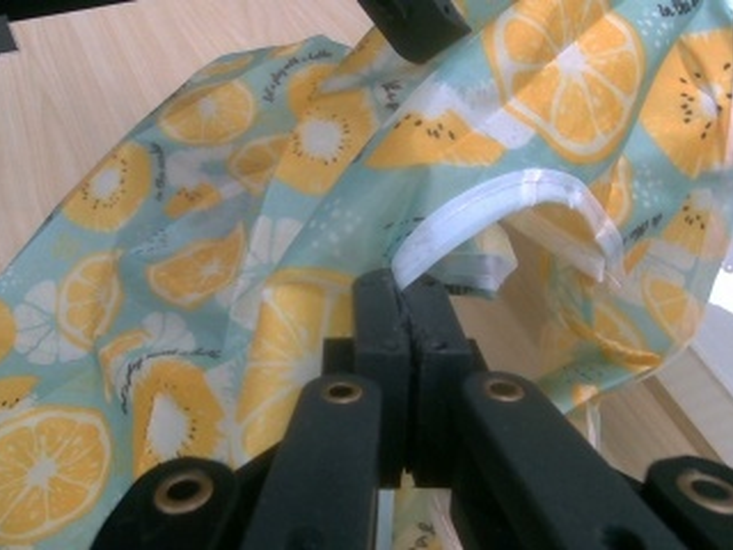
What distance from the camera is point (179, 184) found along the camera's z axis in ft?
0.833

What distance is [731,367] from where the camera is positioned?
29.3 centimetres

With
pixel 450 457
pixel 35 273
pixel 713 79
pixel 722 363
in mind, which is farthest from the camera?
pixel 722 363

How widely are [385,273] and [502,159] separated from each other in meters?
0.045

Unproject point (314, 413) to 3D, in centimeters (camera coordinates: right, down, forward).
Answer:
(-0.7, 1.8, 6.5)

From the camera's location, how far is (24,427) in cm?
21.4

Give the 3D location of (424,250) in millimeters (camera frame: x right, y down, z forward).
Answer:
(13, -6, 117)

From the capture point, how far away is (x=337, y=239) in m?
0.133

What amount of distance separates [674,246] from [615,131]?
5.0 centimetres

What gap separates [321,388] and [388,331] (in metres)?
0.019

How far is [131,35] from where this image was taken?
0.400 m

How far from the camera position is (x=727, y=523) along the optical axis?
0.052m

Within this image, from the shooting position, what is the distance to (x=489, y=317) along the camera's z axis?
1.055ft

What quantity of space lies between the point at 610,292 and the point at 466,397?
12.3 cm

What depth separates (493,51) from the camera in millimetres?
129

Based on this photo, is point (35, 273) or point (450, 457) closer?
point (450, 457)

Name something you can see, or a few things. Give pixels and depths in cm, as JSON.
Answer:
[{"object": "white handle", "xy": [484, 207], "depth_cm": 12.3}]

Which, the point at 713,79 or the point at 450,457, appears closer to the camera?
the point at 450,457
